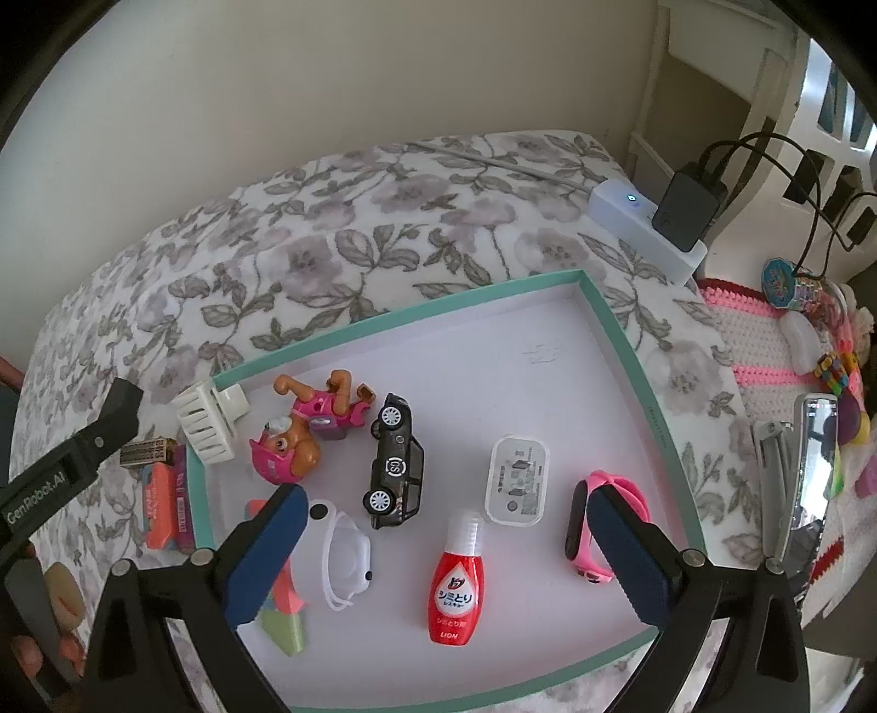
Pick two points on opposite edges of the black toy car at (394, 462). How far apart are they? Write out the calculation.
Physical size ≈ 6.6 cm
Edge pixels: (388, 526), (402, 399)
Size in pixels = sqrt((402 - 388)^2 + (526 - 399)^2) = 128 px
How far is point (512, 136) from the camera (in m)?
0.325
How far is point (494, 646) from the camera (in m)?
0.148
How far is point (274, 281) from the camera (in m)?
0.259
